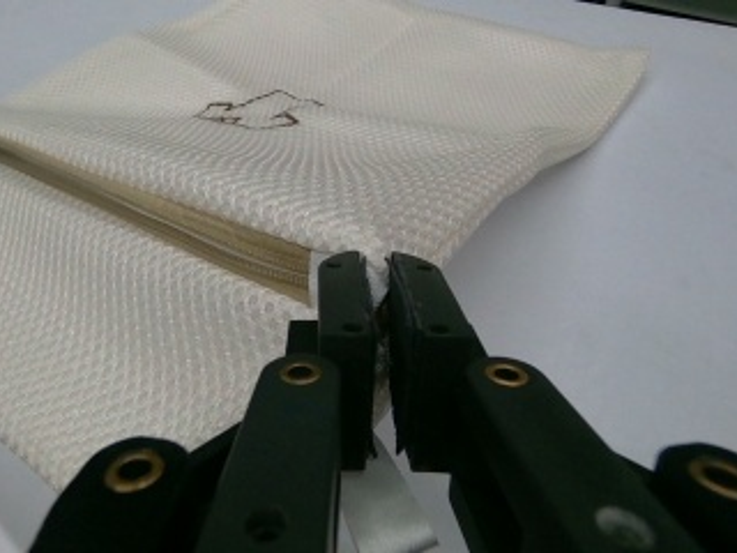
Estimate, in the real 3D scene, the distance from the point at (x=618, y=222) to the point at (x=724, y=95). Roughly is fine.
14 cm

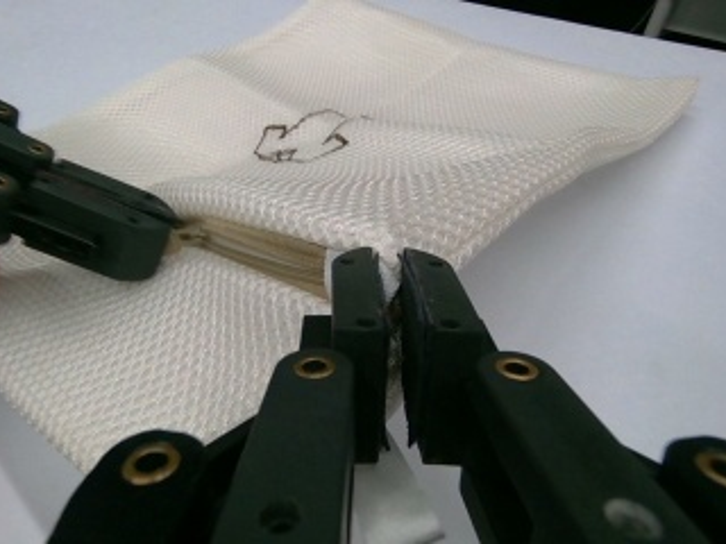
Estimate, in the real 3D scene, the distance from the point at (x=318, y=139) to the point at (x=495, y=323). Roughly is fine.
14 cm

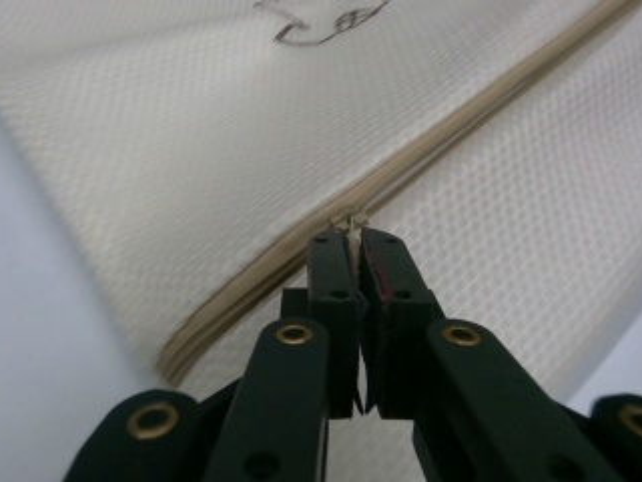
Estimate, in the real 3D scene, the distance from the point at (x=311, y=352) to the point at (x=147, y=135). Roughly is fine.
15 cm

